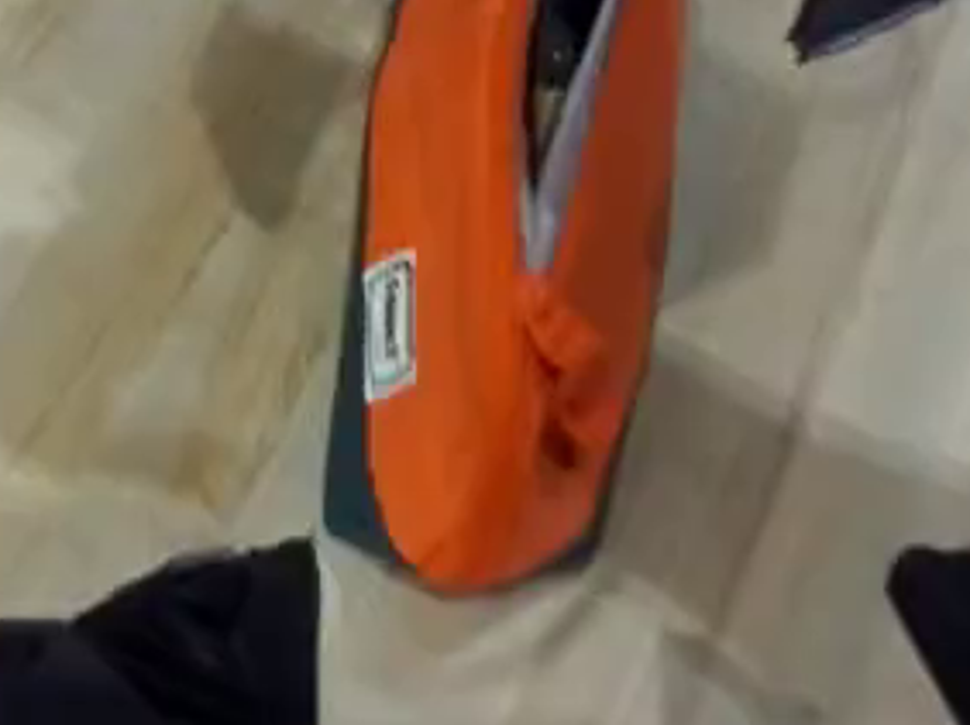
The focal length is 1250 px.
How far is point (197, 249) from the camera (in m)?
0.382
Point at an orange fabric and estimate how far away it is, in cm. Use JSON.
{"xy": [490, 444], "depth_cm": 28.5}
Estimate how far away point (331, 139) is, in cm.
39.7
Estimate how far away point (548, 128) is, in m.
0.287
